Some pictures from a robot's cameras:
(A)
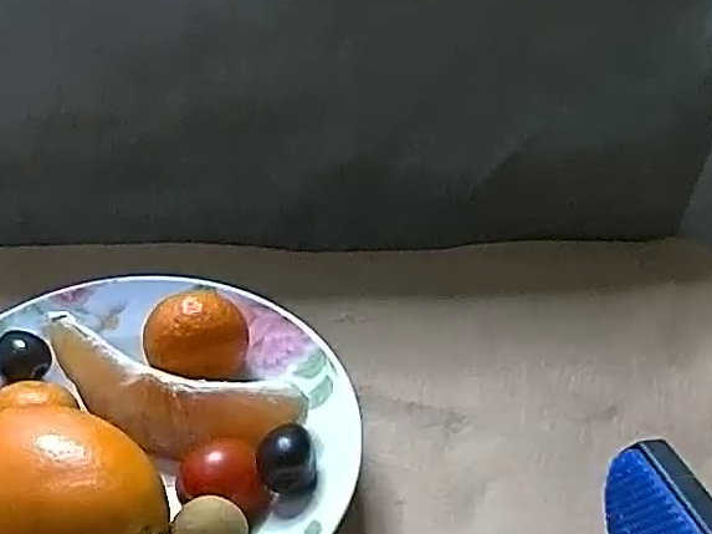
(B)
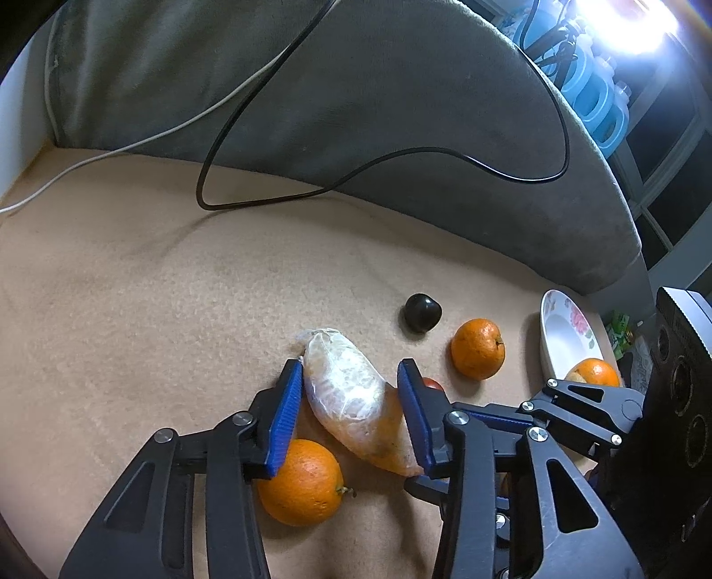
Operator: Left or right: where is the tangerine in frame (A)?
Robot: Left
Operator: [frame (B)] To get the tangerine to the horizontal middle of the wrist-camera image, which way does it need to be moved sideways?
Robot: Left
